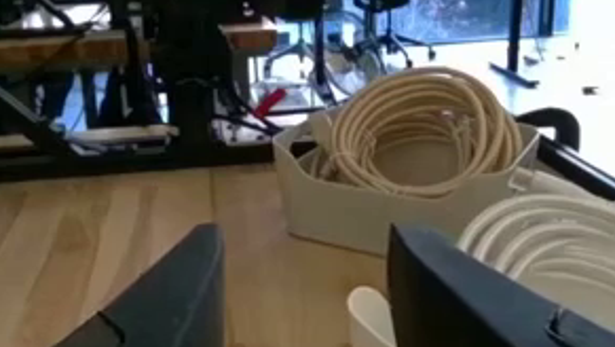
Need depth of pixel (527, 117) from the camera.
0.794m.
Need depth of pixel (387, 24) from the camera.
4.280m.
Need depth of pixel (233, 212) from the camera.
0.629m.
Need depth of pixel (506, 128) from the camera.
0.537m.
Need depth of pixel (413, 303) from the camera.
0.105m.
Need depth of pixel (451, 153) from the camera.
0.582m.
